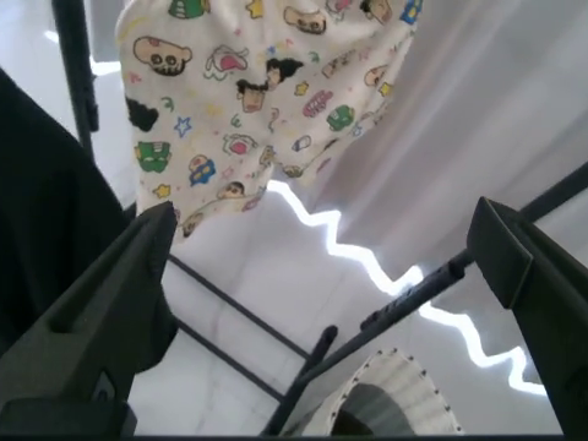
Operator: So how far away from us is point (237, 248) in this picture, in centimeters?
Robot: 123.0
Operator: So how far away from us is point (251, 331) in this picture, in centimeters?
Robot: 113.3
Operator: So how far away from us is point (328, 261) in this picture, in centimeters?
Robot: 128.0
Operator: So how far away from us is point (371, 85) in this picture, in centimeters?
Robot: 58.4
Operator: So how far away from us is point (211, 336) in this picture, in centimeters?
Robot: 109.8
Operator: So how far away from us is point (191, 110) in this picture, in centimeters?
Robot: 45.9
